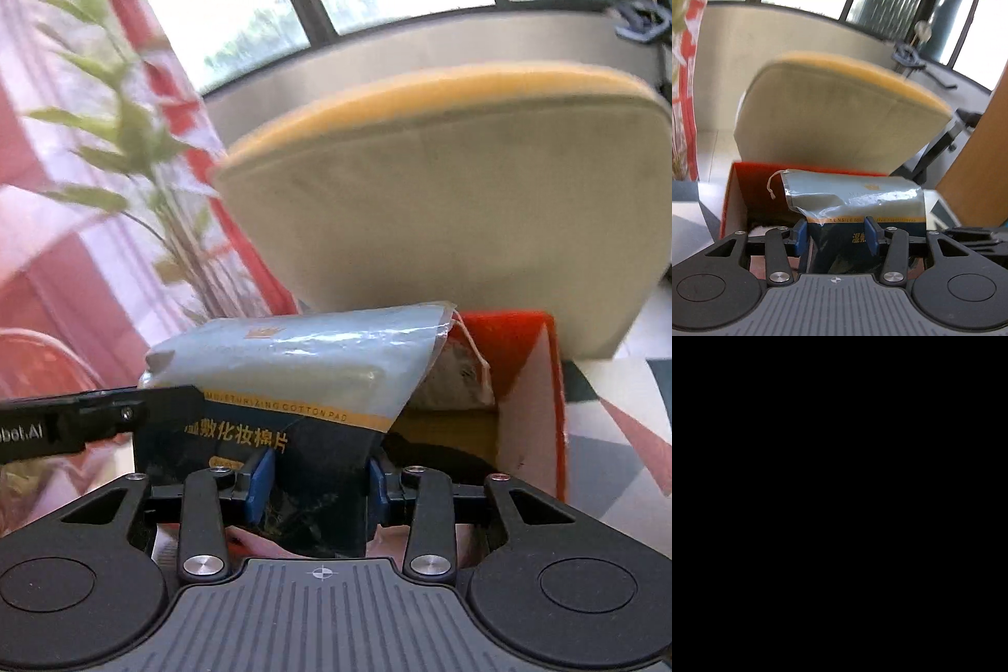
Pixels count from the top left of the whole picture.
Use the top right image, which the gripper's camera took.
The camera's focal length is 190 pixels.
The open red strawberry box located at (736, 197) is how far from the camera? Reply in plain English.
The distance between the lens and the open red strawberry box located at (736, 197) is 0.279 m.
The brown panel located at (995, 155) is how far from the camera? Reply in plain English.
The distance between the lens and the brown panel located at (995, 155) is 0.504 m.
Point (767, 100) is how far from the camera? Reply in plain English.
The distance between the lens and point (767, 100) is 0.269 m.
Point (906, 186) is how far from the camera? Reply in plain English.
The distance between the lens and point (906, 186) is 0.193 m.
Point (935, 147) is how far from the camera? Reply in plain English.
The distance between the lens and point (935, 147) is 1.069 m.
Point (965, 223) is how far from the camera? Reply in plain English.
The distance between the lens and point (965, 223) is 0.591 m.
